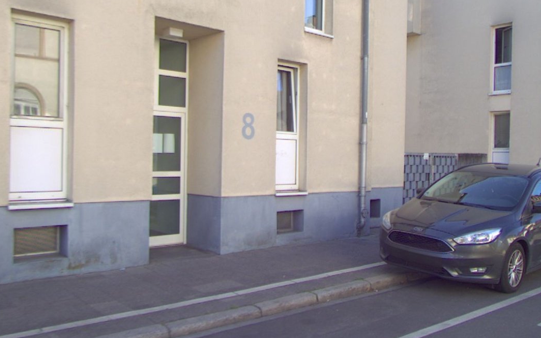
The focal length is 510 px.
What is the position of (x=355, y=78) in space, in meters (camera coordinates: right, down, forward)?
(1.60, -1.64, 9.66)

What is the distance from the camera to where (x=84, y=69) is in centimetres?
637

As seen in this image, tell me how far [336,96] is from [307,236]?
2.50 meters

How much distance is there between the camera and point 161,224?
9271mm

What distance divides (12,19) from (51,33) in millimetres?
466

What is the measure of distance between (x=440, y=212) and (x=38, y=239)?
498 cm

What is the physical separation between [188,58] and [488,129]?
1193cm

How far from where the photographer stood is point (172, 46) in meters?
8.97

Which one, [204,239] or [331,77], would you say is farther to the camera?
[331,77]

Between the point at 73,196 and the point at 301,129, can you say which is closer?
the point at 73,196

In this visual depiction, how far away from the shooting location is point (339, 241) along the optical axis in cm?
887

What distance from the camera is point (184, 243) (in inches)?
331

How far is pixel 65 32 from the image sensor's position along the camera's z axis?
21.0 feet

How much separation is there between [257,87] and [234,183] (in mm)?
1530

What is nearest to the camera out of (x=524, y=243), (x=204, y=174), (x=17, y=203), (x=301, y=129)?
(x=17, y=203)

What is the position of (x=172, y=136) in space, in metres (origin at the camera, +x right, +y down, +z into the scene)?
(-1.60, -0.50, 8.33)

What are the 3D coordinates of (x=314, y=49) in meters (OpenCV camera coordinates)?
(0.77, -2.01, 8.95)

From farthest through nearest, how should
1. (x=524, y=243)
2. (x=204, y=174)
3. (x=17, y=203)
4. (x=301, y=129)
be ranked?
(x=301, y=129)
(x=204, y=174)
(x=524, y=243)
(x=17, y=203)

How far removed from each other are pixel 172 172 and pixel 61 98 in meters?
2.36

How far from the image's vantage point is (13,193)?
608 centimetres

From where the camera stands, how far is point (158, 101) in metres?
8.13

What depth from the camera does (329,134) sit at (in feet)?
30.4

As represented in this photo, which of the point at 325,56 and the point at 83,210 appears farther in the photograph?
the point at 325,56
